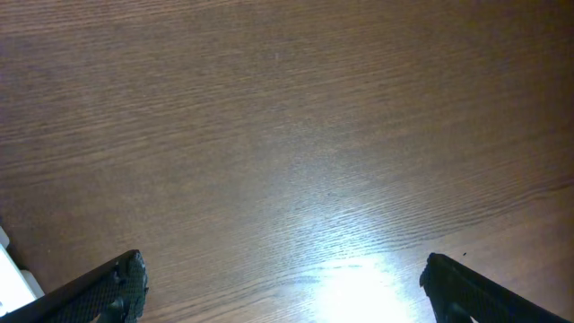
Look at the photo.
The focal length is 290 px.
Depth estimate for the point at (552, 99), please.
1. 342 mm
2. 1130 mm
3. 509 mm
4. 759 mm
1.
what depth is the point at (397, 191) at
1. 310 mm
2. 162 mm
1.
Find out if the point at (411, 45) is farther than 600 mm from the camera
1. No
2. Yes
1.
Work out how far the point at (473, 198) is from the camera's viewpoint.
1. 339 mm
2. 1107 mm
3. 613 mm
4. 2000 mm
1.
So how far away from us is the point at (554, 299) in this picture?
1. 220 mm
2. 414 mm
2.
